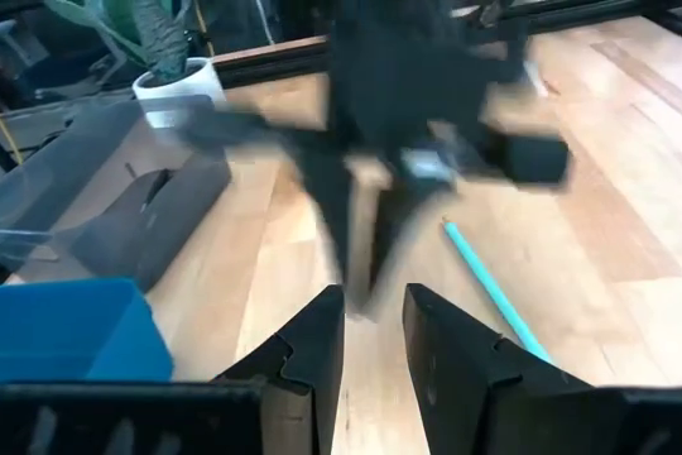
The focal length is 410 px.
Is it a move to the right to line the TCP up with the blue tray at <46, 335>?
No
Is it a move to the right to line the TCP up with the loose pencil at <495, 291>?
Yes
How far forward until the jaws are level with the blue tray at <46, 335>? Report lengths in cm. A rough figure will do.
14 cm
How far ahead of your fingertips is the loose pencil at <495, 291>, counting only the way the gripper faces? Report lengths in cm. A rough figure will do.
13 cm
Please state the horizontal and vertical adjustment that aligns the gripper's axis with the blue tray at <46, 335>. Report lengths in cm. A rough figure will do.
Left: 21 cm, then down: 10 cm
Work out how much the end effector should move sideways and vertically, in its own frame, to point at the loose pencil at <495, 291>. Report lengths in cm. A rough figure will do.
Right: 9 cm, then down: 7 cm
